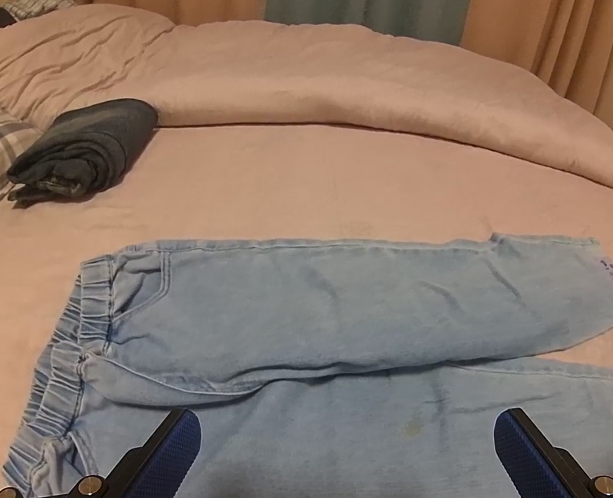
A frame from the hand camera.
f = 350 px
Could you check if the pink-sheeted bed seen at <293, 174> is closer to the camera than 1 meter? Return a boolean.
=> True
Could you check if the light blue denim pants seen at <327, 318> is closer to the camera than 0.4 meters? Return a boolean.
=> True
Could you check if the folded dark grey garment seen at <82, 151> is closer to the camera than 0.16 meters? Return a boolean.
=> False
